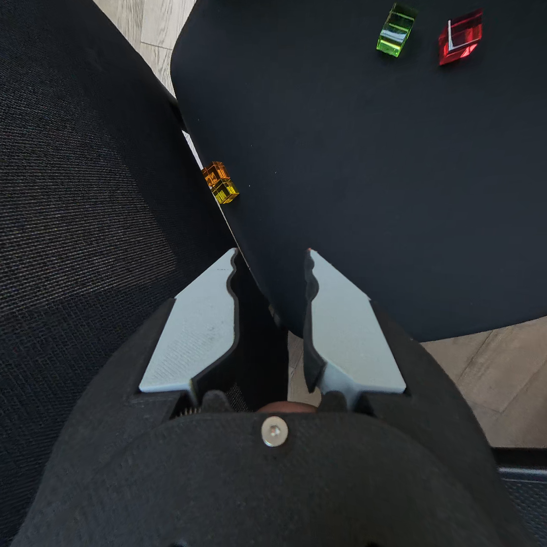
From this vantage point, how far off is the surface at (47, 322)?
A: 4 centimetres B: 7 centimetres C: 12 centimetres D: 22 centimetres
C
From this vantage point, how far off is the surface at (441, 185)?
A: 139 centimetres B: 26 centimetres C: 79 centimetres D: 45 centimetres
B
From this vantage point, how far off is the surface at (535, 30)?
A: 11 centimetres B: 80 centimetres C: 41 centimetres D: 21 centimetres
D
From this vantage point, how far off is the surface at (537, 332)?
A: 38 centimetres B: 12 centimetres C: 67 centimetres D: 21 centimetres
C
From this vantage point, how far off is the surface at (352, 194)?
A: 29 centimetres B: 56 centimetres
A
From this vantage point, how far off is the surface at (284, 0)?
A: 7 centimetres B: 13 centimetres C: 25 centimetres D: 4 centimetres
C
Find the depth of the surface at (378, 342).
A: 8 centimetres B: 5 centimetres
A
